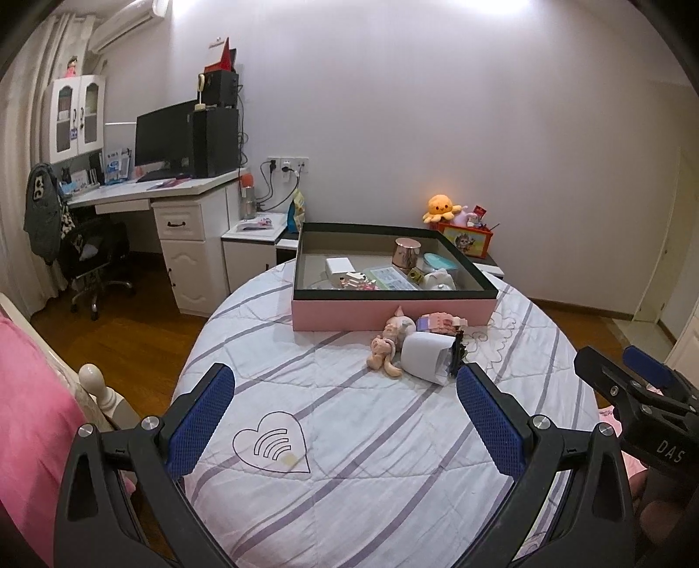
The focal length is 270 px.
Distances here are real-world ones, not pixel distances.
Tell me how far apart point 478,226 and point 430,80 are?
0.865 m

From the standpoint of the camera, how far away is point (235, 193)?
51.85 inches

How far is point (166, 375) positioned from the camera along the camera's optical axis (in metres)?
1.001

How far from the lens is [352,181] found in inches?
56.21

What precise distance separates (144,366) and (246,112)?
1.473 metres

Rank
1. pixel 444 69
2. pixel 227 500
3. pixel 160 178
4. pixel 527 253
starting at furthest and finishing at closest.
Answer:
pixel 527 253
pixel 160 178
pixel 444 69
pixel 227 500

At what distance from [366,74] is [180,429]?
1.575 meters

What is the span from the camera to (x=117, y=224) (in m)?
1.338

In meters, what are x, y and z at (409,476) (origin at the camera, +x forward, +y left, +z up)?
(0.176, -0.055, -0.154)

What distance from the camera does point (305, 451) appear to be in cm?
19.3

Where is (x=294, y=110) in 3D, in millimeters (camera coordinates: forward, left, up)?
(1231, 264, 976)

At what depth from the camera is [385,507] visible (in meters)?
0.153

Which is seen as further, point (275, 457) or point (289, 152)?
point (289, 152)

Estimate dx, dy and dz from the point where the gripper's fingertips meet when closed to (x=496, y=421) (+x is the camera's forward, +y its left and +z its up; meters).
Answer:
(-0.060, -0.051, -0.010)

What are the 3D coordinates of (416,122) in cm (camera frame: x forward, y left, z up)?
(121.4, -39.4, 89.0)

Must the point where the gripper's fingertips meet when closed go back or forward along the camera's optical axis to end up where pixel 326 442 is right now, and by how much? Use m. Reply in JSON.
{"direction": "forward", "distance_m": 0.072}

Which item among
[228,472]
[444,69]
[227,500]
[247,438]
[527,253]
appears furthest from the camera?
[527,253]

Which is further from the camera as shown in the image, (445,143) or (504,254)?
(504,254)

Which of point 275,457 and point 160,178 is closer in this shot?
point 275,457

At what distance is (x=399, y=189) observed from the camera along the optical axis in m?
1.422

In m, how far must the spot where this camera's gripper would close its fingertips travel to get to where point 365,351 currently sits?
0.180

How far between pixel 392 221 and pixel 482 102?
92.0 centimetres

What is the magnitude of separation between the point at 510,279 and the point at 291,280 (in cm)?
173.3

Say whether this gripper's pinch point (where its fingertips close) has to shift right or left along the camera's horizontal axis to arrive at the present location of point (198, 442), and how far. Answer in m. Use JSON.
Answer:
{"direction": "left", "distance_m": 0.048}

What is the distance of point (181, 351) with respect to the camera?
3.735ft

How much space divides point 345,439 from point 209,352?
17.8cm

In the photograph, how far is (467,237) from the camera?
4.269 feet
